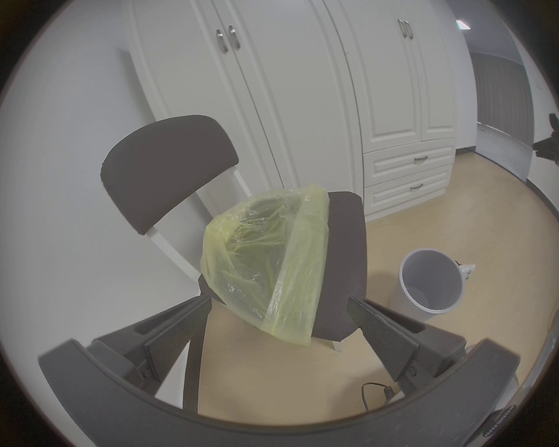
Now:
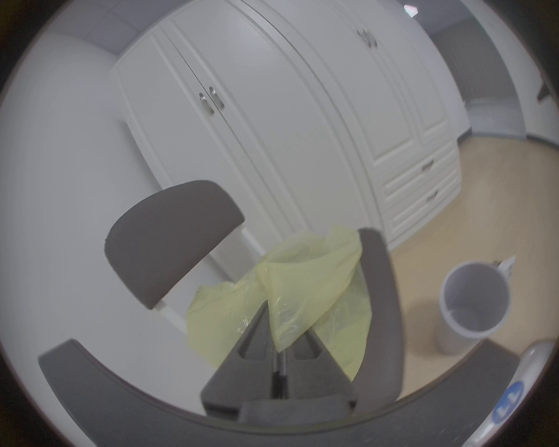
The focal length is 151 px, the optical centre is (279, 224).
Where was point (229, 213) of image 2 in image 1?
[225, 152]
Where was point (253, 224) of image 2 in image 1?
[244, 168]
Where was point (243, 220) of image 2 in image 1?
[237, 162]
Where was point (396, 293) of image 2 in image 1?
[363, 246]
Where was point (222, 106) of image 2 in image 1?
[237, 47]
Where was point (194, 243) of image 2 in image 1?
[189, 175]
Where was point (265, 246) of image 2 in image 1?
[252, 192]
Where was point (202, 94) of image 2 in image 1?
[219, 31]
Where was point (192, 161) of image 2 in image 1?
[194, 96]
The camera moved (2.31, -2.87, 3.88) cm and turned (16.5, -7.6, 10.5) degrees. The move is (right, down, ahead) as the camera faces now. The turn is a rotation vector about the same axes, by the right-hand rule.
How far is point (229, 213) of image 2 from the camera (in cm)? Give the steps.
Match in image 1: (225, 152)
Lens distortion: too large to triangulate
Depth by eye ≈ 45.8 cm
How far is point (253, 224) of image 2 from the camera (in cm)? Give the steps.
Match in image 1: (244, 168)
Lens distortion: small
With the camera's turn undone = (244, 168) rotated by (-16.5, 7.6, -10.5) degrees = (261, 219)
Shift in x = 261 − 253 = 8 px, too small to triangulate
Depth by eye ≈ 63.6 cm
